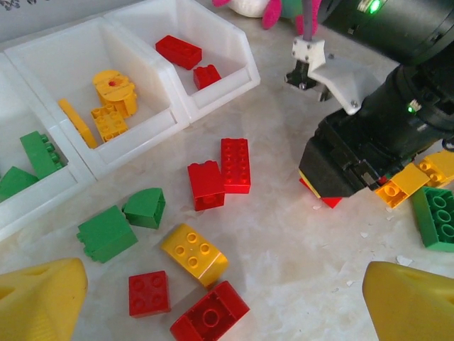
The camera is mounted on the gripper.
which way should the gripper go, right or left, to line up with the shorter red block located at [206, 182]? Left
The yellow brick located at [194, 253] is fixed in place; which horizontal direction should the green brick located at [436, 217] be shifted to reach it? Left
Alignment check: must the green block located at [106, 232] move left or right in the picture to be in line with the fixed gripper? Right
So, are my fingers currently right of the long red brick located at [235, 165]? Nope
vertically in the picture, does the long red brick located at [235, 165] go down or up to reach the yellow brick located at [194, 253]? Down
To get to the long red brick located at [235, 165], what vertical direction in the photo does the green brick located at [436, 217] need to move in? Up
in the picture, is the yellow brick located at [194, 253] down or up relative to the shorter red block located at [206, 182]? Down
